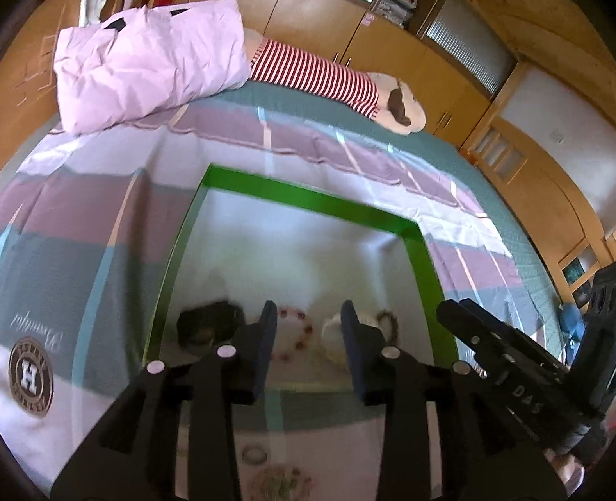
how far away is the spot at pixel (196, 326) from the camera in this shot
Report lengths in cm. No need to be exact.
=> 15 centimetres
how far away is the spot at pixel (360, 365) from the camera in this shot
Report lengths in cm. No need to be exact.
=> 8 centimetres
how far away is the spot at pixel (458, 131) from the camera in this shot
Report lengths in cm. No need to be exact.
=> 122 centimetres
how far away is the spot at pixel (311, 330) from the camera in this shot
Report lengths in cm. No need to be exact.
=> 24 centimetres
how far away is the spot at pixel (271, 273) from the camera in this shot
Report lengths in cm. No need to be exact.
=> 26 centimetres
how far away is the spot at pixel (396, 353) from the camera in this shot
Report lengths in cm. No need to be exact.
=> 8 centimetres
